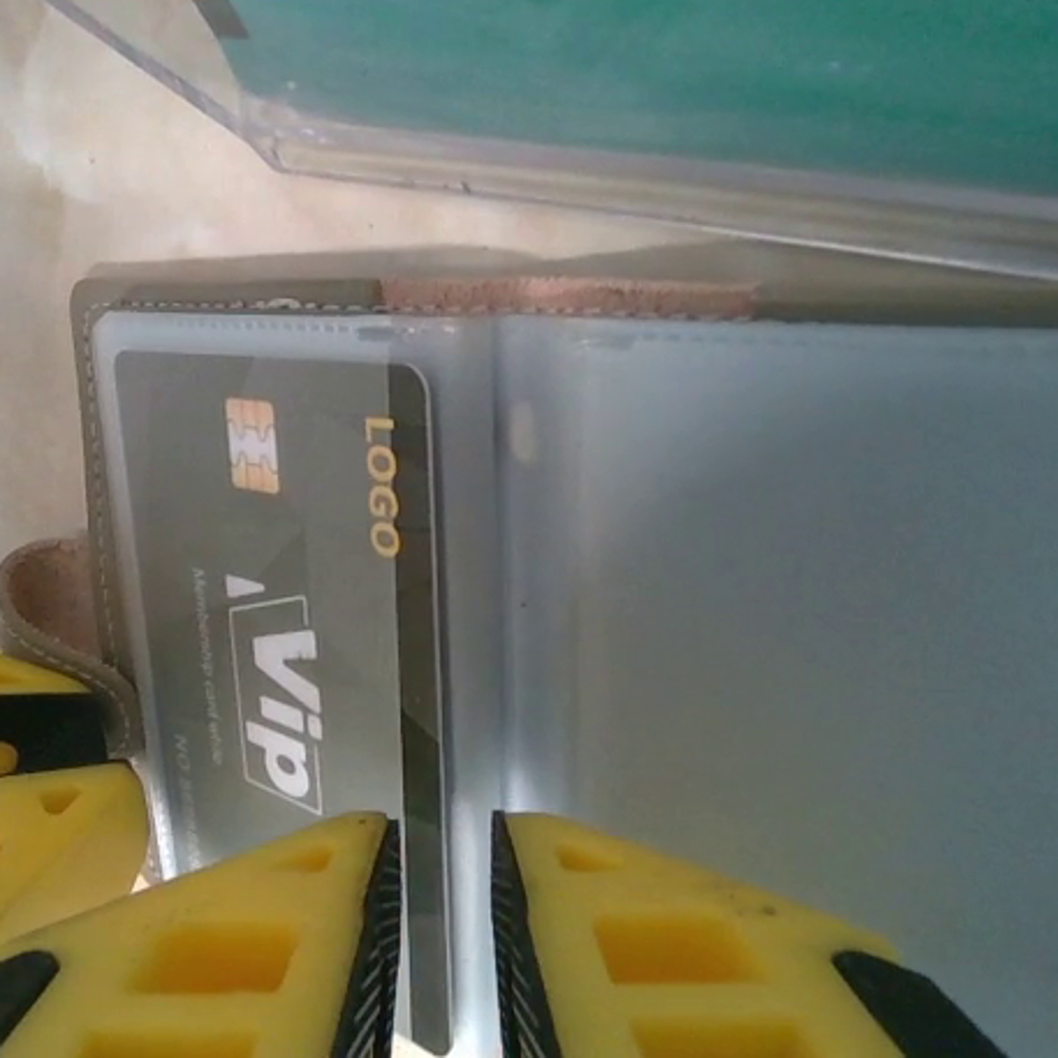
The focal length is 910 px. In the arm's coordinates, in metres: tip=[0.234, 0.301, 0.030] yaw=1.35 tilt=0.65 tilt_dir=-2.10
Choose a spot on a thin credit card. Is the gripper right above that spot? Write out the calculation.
Thin credit card: pixel (281, 473)
Spot straight below the gripper: (495, 815)
Error right in the image: about -0.029 m
Error up in the image: about 0.035 m
Image right, in the arm's axes = (cos(yaw), sin(yaw)) = (cos(1.35), sin(1.35)) = (0.219, 0.976)
Image up, in the arm's axes = (-sin(yaw), cos(yaw)) = (-0.976, 0.219)
Move = error right * image right + error up * image up = -0.029 * (0.219, 0.976) + 0.035 * (-0.976, 0.219) = (-0.041, -0.021) m
Goal = tip + move = (0.234, 0.301) + (-0.041, -0.021) = (0.193, 0.280) m
Distance to move = sqrt((-0.041)^2 + (-0.021)^2) = 0.046 m
Lined up (within 0.02 m)? 0.046 >= 0.02, so no
